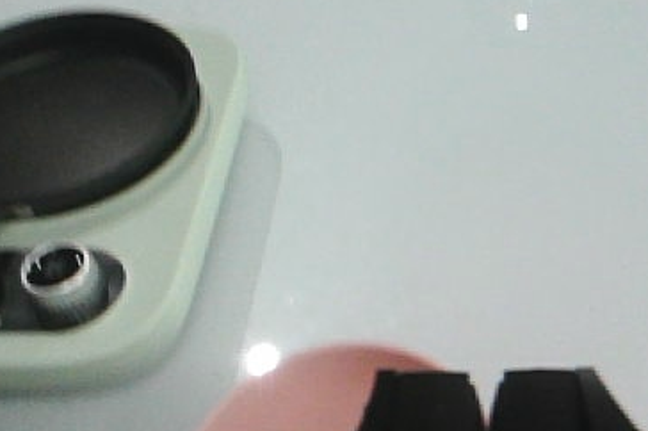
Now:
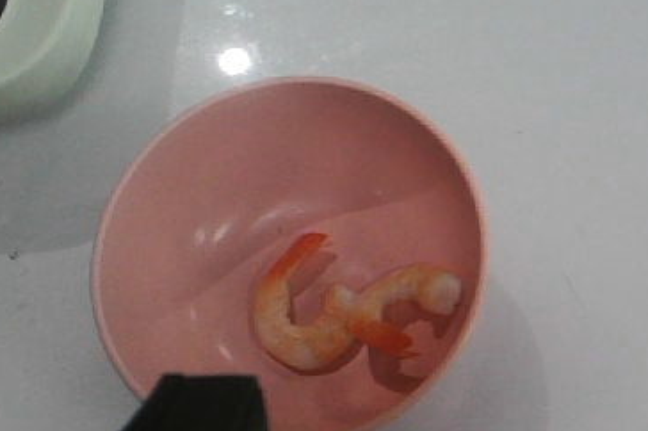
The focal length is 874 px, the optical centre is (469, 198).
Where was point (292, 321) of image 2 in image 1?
out of view
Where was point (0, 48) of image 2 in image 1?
[117, 324]
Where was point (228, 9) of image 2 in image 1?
[290, 299]
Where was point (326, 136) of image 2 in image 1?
[366, 392]
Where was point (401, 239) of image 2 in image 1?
out of view
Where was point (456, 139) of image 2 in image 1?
hidden
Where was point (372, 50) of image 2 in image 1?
[404, 328]
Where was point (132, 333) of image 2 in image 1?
out of view
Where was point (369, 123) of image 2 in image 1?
hidden
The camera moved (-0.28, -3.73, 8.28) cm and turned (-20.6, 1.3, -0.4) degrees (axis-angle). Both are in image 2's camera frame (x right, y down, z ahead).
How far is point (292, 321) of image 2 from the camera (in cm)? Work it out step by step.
In image 1: out of view, so can't triangulate
Estimated depth ~ 34.8 cm
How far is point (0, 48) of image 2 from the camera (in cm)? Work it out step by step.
In image 1: (117, 324)
Lens distortion: small
Corrected for the turn = (117, 324) rotated by (20.6, -1.3, 0.4) degrees = (89, 3)
Parallax in x = 89 - 0 = 89 px
Pixels from centre = 89 - 469 = -380 px
Depth = (focal length * move right - pixels from centre * move ahead) / parallax = (874 * (-0.28) - (-380) * 8.28) / 89 = (-244.72 - (-3146.4)) / 89 = 2901.68 / 89 = 32.6 cm
